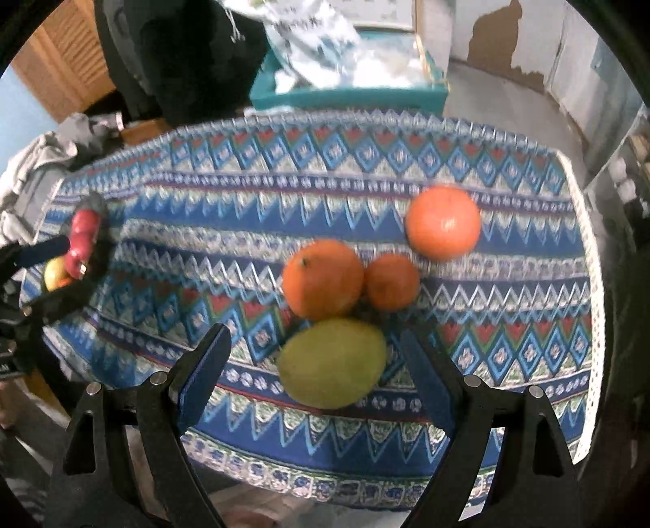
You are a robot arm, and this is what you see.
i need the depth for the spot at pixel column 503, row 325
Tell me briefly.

I'd say 17.7 cm.

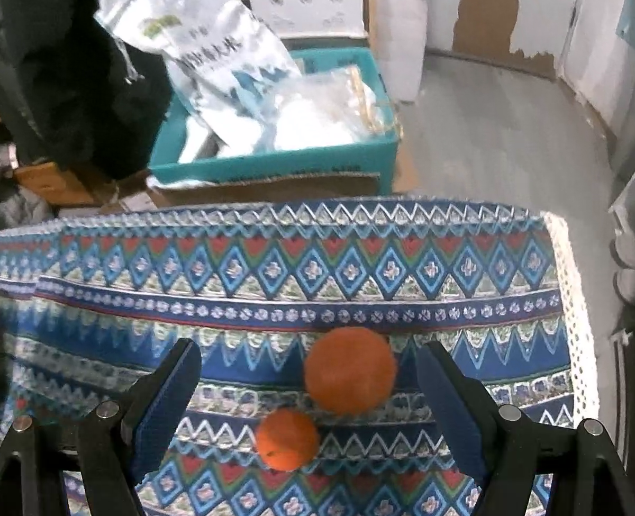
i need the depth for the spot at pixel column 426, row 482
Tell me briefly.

I'd say 20.2 cm.

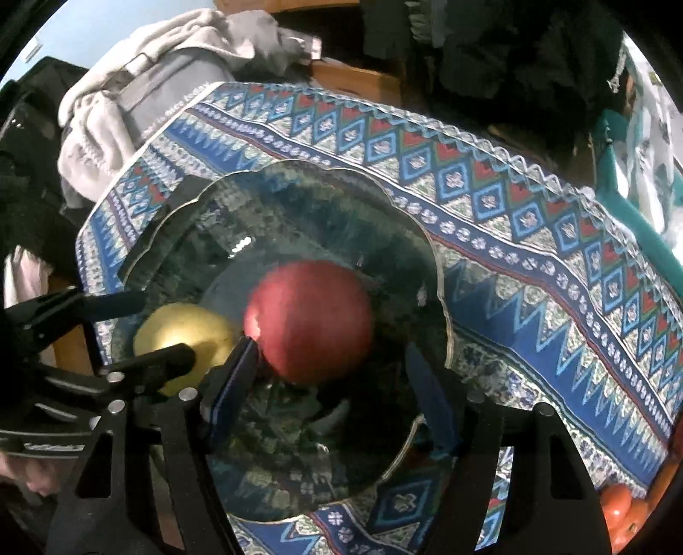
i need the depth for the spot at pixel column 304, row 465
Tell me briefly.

I'd say 14.0 cm.

